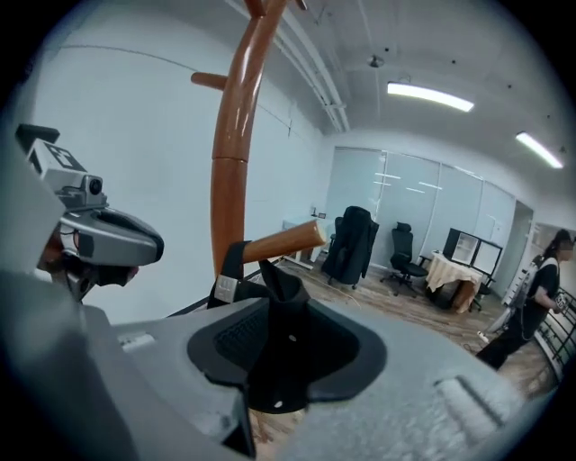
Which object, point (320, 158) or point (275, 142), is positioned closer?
point (275, 142)

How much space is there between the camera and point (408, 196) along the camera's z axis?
205.6cm

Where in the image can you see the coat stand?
(232,135)

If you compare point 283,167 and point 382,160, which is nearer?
point 283,167

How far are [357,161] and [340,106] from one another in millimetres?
1158

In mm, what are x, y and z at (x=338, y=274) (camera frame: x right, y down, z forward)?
(653, 587, 1714)

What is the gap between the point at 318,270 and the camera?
2275mm

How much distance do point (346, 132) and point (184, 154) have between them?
9.557 ft

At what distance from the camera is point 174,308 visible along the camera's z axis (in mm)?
987

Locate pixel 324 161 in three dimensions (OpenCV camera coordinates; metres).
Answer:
(0.749, -1.486, 2.724)

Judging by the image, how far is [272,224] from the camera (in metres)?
1.952

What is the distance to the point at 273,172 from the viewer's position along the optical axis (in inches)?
65.57

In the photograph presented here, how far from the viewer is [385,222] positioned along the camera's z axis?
236.1 cm

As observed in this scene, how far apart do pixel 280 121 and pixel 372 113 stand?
2.084 metres

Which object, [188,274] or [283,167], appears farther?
[283,167]

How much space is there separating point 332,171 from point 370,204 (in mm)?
1049

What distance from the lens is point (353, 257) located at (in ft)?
5.179

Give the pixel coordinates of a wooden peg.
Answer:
(282, 239)

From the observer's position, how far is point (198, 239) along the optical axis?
43.36 inches
